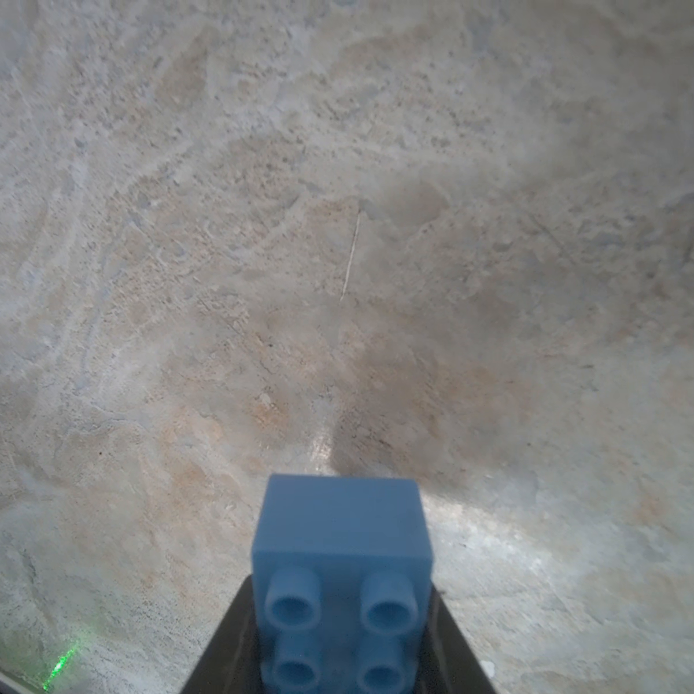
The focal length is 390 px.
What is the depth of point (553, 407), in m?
0.113
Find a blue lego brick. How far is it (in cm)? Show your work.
Pixel: (340, 555)
Edge pixels: (253, 584), (431, 584)
Size in the image = 431 - 253 = 178 px
Real size ≈ 3.3 cm
Depth = focal length × real size / size in the image = 390 × 3.3 / 178 = 7.2 cm
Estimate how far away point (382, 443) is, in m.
0.128
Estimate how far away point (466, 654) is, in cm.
6.9
